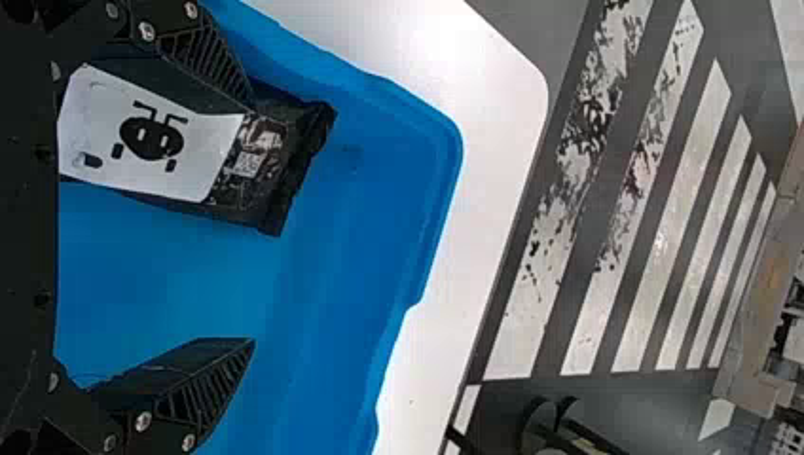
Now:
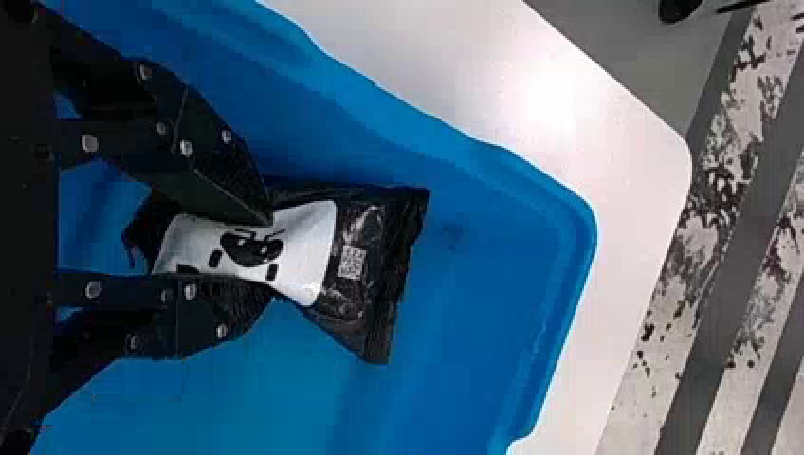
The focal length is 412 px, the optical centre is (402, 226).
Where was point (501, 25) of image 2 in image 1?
out of view
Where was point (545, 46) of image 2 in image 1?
out of view
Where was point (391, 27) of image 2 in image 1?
out of view
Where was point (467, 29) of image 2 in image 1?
out of view
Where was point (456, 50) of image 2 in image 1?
out of view
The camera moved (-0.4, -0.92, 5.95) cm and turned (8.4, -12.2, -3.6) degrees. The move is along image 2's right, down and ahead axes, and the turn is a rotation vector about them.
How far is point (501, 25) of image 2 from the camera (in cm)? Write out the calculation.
Same point in image 1: out of view, so can't triangulate
Estimated depth ≈ 63.6 cm
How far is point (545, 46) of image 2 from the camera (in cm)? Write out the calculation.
Same point in image 1: out of view, so can't triangulate
Estimated depth ≈ 67.4 cm
